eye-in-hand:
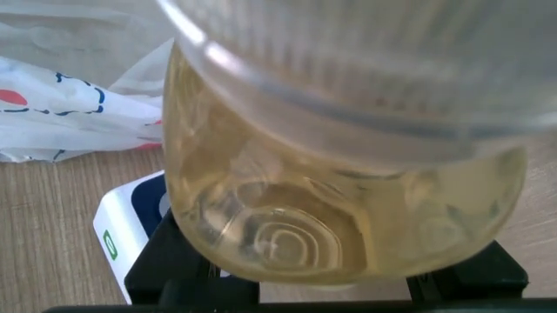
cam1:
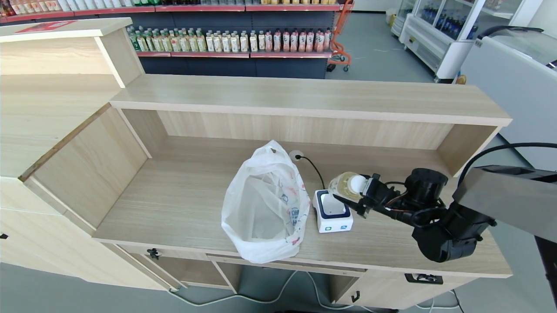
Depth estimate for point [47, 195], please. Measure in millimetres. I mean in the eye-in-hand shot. ~172 mm
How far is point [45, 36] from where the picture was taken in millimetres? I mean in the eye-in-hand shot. ~217 mm
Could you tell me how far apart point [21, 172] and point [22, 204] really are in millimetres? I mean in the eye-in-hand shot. ~21 mm
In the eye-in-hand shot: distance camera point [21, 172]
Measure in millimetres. ~171 mm
